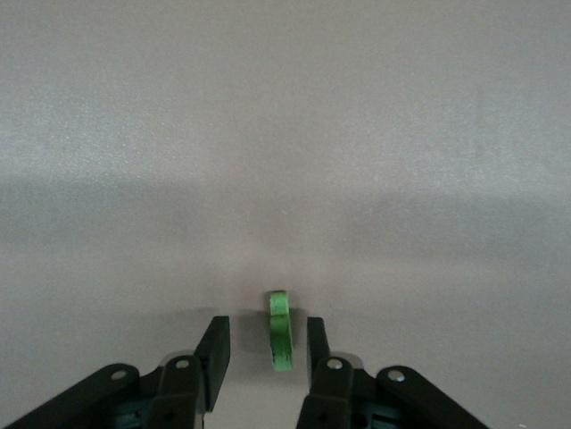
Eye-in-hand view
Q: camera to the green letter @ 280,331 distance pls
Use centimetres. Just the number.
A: 15.5
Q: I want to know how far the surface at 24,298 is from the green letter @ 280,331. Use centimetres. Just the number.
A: 12.4
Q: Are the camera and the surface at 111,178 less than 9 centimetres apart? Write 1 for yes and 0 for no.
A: 0
